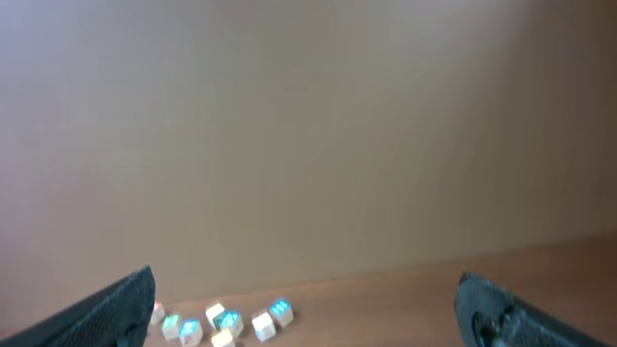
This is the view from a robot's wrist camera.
Question: Tell me the distance from the viewpoint to pixel (x=422, y=114). Measure in inches. Answer in a sentence.
Answer: The depth is 22.0 inches.

Question: Which is at less depth: pixel (x=430, y=264) or pixel (x=554, y=120)? Answer in a sentence.
Answer: Pretty sure it's pixel (x=554, y=120).

Question: Find the distance between pixel (x=420, y=113) and the camera. Measure in inches. Answer in a sentence.
Answer: That's 22.0 inches.

Question: What's the distance to pixel (x=275, y=246) from the camera position? Measure in inches. Tell me briefly.
Answer: 26.2 inches from the camera.

Question: What's the depth to pixel (x=159, y=195)? Measure in inches. Answer in a sentence.
Answer: The camera is 25.4 inches from pixel (x=159, y=195).

Question: Give the depth of pixel (x=531, y=266) relative to the camera. Measure in inches. Tell me briefly.
Answer: Maybe 22.3 inches.

Question: So how far is pixel (x=531, y=266) from pixel (x=422, y=114)? Measure in inches. Answer in a sentence.
Answer: It's about 13.5 inches.

Question: How much is the distance from pixel (x=275, y=246) to pixel (x=159, y=195)? Measure in inches. Tell me briefly.
Answer: Close to 10.3 inches.

